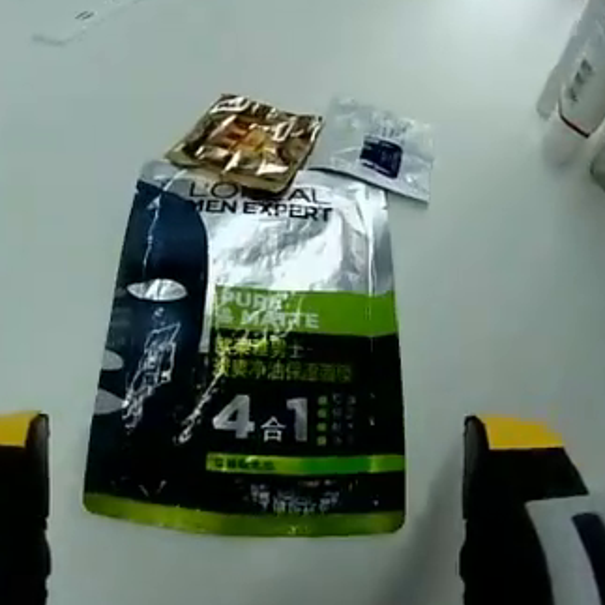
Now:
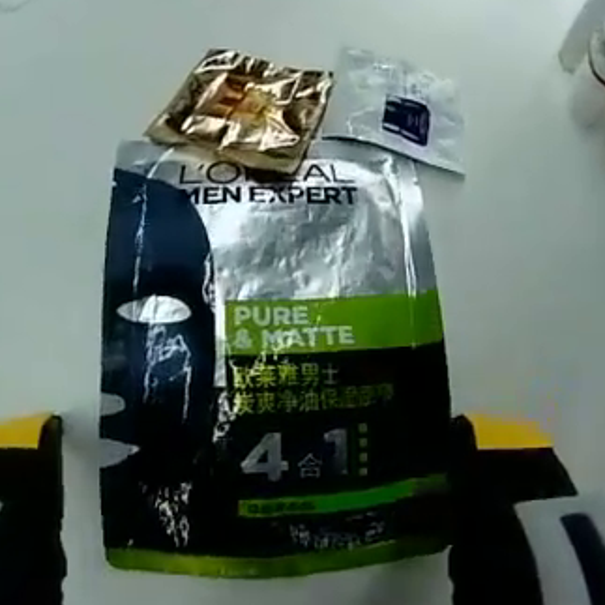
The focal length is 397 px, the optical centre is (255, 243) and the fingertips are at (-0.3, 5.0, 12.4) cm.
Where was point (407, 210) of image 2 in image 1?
[373, 228]
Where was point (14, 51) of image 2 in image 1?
[56, 80]
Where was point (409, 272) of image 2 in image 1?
[371, 276]
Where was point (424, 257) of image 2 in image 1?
[385, 266]
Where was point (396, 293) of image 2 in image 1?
[358, 292]
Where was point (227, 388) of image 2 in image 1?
[209, 355]
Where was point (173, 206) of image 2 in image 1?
[181, 213]
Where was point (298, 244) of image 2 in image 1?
[279, 247]
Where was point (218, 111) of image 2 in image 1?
[225, 143]
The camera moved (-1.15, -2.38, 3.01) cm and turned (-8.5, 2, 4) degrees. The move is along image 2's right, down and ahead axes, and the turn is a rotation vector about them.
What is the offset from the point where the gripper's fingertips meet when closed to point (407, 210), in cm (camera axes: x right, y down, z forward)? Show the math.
In image 1: (373, 228)
Lens distortion: too large to triangulate
Estimated depth: about 14.5 cm
Right of the camera: about 5.9 cm
Down from the camera: about -1.3 cm
From the fingertips = (right, down, depth) - fingertips = (5.9, -1.3, 14.5) - (-0.3, 5.0, 12.4) = (6.2, -6.3, 2.1) cm
Would closing now pinch that exact spot? no
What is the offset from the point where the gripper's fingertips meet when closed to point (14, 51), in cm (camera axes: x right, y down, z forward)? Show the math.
In image 1: (56, 80)
Lens distortion: too large to triangulate
Estimated depth: about 18.7 cm
Right of the camera: about -14.7 cm
Down from the camera: about -11.7 cm
From the fingertips = (right, down, depth) - fingertips = (-14.7, -11.7, 18.7) - (-0.3, 5.0, 12.4) = (-14.4, -16.7, 6.3) cm
Would closing now pinch that exact spot? no
